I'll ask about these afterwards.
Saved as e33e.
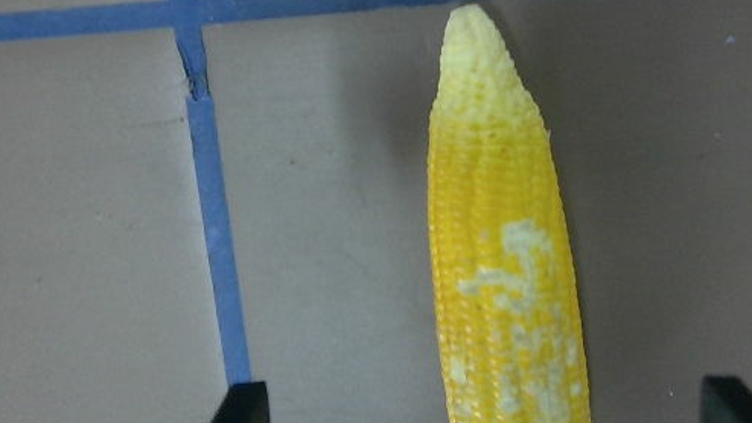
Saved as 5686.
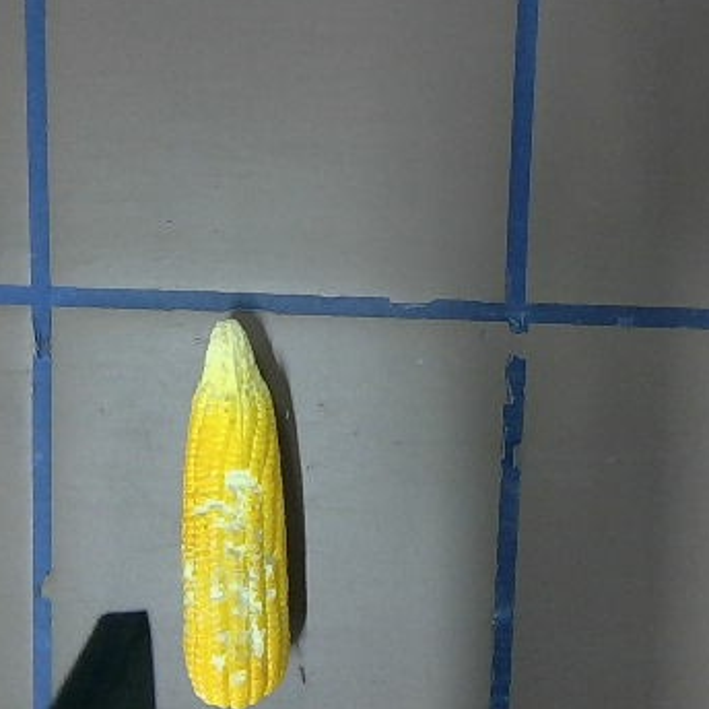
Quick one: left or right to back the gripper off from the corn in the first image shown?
left

